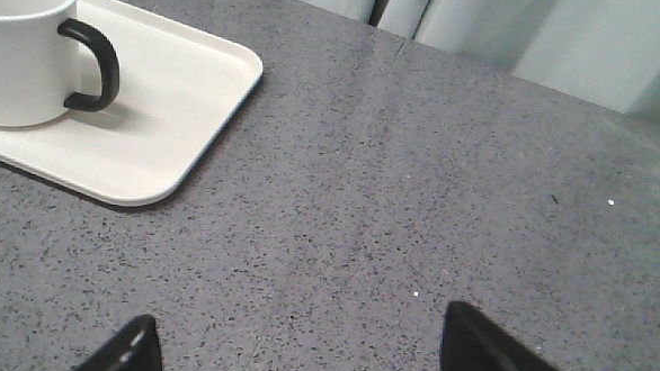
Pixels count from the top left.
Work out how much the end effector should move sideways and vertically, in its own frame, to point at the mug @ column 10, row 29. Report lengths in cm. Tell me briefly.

The gripper should go 17.2 cm left and 4.9 cm up.

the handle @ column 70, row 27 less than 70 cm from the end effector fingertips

yes

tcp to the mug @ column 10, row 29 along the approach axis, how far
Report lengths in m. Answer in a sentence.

In the pointing direction, the distance still to close between the jaws and the mug @ column 10, row 29 is 0.243 m.

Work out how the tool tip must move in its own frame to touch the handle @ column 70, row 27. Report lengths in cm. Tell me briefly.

It's 14.5 cm left, 4.9 cm up and 26.3 cm forward.

